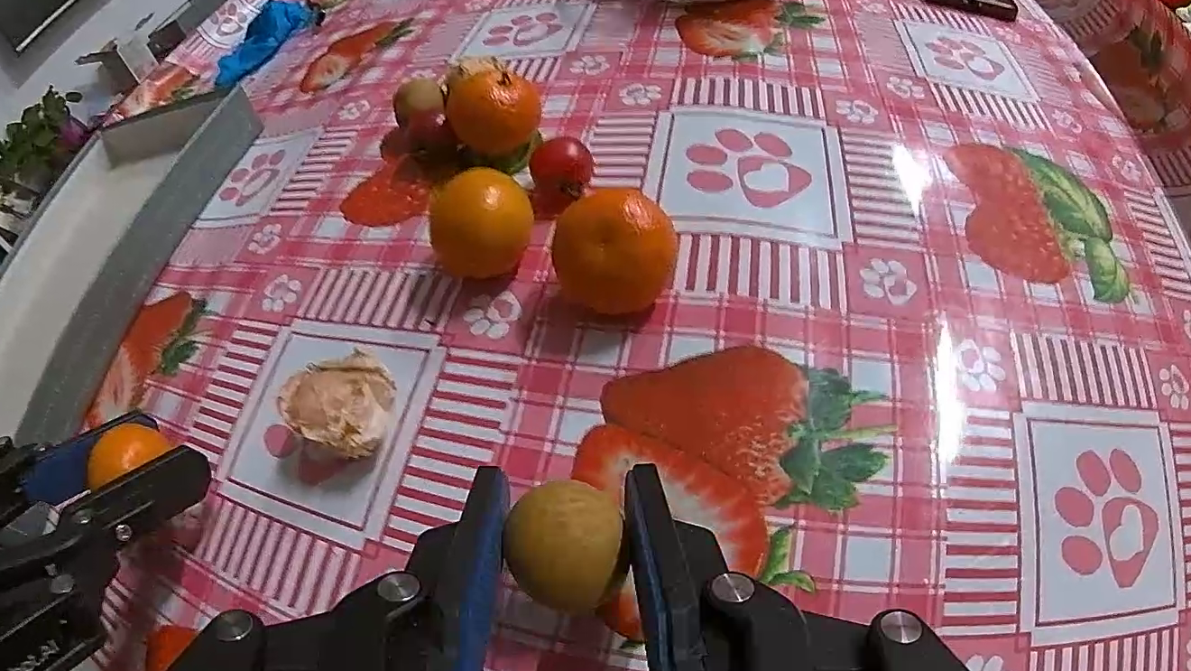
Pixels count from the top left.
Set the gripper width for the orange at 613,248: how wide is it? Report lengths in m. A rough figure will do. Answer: About 0.03 meters
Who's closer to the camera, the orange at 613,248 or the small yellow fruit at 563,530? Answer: The small yellow fruit
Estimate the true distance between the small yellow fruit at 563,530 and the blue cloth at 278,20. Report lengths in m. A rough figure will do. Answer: About 0.47 meters
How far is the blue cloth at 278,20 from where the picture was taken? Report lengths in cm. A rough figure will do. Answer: About 36 centimeters
